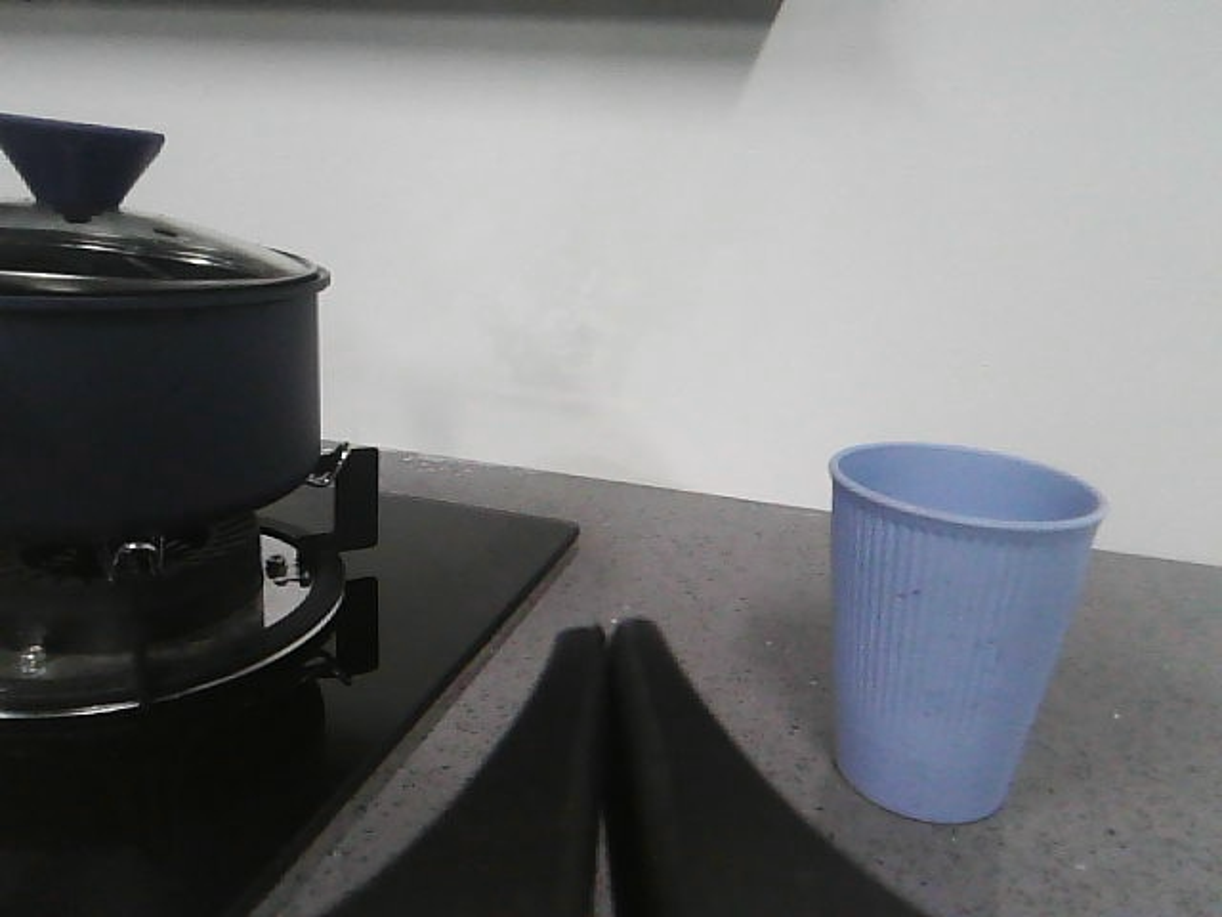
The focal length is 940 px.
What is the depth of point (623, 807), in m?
0.087
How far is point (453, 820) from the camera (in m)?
0.071
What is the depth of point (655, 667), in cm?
9.7
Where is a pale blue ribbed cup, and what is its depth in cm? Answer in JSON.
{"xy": [961, 545], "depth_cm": 25.9}
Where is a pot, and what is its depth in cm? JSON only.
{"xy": [159, 339], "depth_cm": 29.9}
